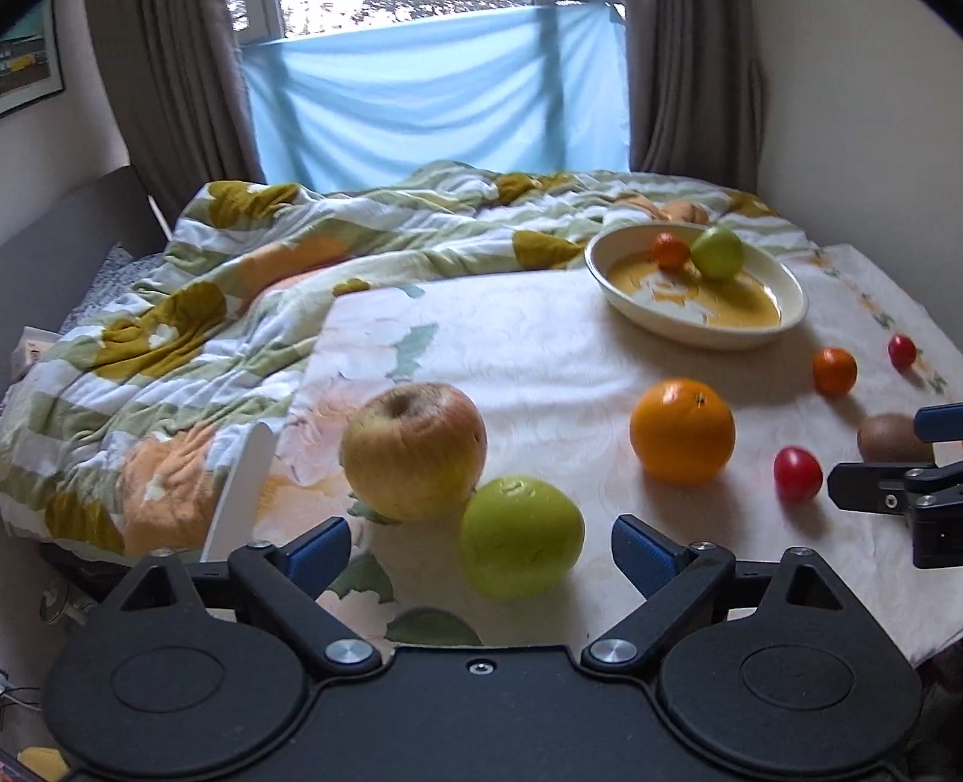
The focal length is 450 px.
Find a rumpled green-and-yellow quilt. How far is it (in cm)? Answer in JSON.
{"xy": [181, 337], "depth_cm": 73.6}
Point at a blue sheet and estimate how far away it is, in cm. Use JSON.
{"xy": [434, 91], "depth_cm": 117.1}
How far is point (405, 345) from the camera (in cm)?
33.4
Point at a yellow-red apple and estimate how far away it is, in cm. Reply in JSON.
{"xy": [414, 452], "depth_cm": 18.7}
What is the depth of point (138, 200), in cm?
104.0
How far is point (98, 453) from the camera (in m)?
0.55
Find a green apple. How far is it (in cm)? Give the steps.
Position in the image: (521, 537)
Opposite edges: (459, 543), (584, 529)
Apparent span = sqrt((584 - 459)^2 + (543 - 529)^2) = 126 px
Physical span ≈ 5.1 cm
Distance = focal length * physical span / apparent span = 450 * 5.1 / 126 = 18.2 cm
